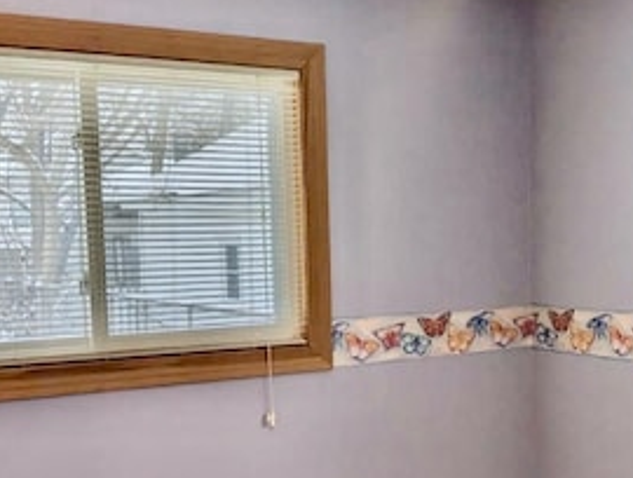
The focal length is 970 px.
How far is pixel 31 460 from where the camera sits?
2638mm

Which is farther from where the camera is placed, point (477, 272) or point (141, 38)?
point (477, 272)

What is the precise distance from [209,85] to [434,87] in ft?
2.52

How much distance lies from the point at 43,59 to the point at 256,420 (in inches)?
46.2

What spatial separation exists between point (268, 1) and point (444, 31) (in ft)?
2.06

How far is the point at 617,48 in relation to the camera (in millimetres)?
3061

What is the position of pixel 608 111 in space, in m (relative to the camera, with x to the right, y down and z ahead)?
(0.94, -0.41, 3.10)

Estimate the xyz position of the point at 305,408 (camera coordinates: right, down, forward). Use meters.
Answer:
(-0.03, 0.53, 3.00)

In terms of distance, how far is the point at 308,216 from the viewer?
302cm

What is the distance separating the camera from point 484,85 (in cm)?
332

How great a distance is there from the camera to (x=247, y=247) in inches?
117

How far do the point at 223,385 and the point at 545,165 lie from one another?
135cm

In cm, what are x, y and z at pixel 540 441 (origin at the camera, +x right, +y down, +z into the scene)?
(80, 72, 337)

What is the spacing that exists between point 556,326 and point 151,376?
1398 millimetres

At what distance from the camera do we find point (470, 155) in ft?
10.8

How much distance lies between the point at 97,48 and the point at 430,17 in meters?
1.10

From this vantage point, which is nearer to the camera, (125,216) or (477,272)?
(125,216)

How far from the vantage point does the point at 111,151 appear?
110 inches

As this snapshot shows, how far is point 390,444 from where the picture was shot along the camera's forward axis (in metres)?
3.14

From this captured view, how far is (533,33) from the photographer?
340cm

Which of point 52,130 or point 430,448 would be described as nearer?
point 52,130
